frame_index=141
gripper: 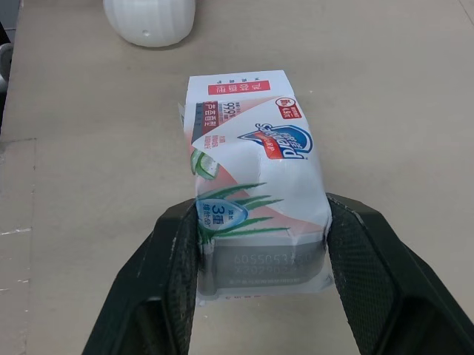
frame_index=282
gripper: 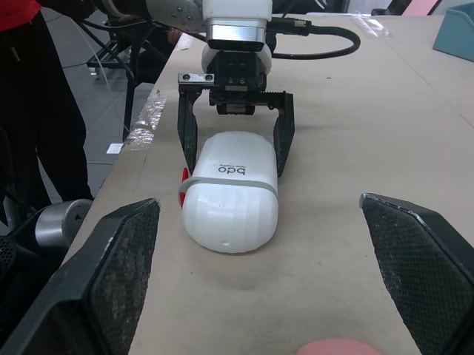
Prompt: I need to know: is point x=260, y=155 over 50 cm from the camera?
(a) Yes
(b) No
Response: b

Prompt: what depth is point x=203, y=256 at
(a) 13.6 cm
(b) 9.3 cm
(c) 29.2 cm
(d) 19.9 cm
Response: d

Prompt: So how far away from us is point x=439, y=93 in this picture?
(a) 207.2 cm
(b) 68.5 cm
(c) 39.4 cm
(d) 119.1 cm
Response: c

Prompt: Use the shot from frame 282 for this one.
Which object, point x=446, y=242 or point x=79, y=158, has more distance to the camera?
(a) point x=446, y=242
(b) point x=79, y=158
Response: b

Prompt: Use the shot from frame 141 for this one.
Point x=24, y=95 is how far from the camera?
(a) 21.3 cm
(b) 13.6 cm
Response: a

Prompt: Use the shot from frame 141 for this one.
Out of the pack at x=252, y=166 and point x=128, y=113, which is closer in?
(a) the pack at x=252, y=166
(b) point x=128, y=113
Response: a

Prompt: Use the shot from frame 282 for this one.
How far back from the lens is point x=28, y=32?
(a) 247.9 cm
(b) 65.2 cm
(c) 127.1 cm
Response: b

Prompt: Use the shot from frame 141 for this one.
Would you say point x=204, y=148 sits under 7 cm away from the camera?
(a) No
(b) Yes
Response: a

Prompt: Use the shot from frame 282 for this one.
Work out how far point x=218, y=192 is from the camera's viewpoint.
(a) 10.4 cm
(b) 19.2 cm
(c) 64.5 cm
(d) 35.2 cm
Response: b

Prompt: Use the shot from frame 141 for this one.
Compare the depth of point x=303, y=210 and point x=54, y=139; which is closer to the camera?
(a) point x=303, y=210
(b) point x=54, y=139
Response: a

